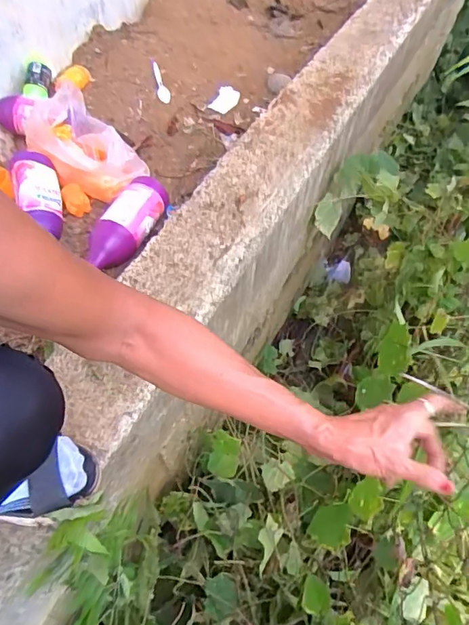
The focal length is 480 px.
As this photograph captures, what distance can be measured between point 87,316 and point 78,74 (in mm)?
1117

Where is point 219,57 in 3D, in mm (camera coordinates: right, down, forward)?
(-41, -676, 1266)

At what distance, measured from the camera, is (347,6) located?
142.7 centimetres

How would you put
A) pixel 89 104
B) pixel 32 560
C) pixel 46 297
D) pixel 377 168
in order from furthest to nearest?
pixel 89 104, pixel 377 168, pixel 32 560, pixel 46 297

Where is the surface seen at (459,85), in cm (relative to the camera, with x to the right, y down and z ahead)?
(92.1, -92.9, 194.8)

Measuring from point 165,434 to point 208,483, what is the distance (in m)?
0.232

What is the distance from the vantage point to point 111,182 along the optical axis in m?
0.970

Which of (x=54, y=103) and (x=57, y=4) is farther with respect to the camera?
(x=57, y=4)

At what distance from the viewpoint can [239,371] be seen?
39.5 cm

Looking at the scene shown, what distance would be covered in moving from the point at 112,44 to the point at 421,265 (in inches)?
40.01

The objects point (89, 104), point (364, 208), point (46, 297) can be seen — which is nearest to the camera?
point (46, 297)

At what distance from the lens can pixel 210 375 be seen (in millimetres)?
390

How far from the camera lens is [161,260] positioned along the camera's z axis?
79.4 centimetres

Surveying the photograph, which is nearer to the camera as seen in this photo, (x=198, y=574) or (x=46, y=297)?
(x=46, y=297)

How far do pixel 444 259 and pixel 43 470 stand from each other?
92.8 centimetres

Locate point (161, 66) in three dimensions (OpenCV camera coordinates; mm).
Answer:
(-197, -663, 1287)

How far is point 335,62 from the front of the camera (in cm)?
112.0

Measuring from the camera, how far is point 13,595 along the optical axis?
1.771 feet

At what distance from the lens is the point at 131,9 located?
4.552 ft

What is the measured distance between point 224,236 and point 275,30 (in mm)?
930

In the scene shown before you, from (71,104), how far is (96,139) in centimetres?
9.8

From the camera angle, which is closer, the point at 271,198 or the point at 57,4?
the point at 271,198

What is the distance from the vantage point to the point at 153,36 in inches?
52.18
